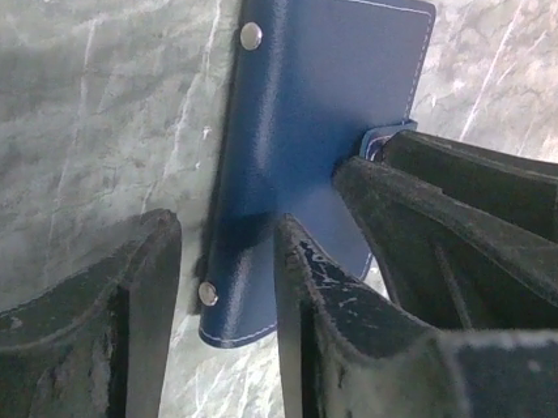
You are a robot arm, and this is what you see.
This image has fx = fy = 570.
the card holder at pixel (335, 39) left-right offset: Right by 3 cm.
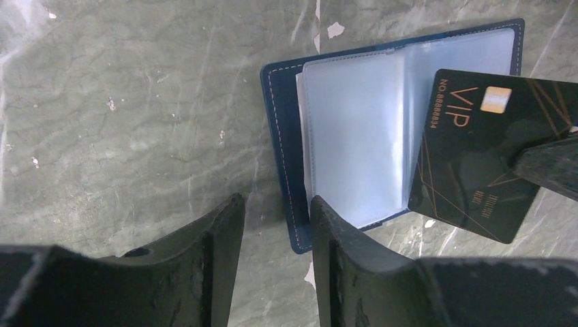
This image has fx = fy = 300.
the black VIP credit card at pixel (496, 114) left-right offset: Right by 10 cm.
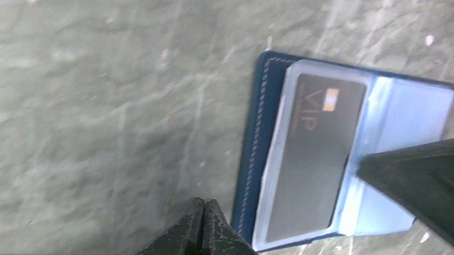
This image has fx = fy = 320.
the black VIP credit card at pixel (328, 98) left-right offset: Right by 6 cm.
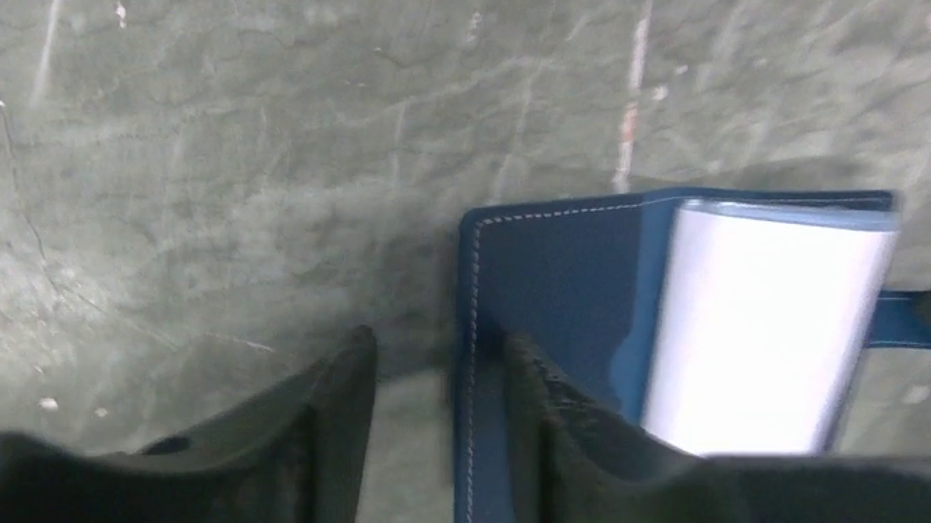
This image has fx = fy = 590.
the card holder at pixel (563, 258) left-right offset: Right by 3 cm.
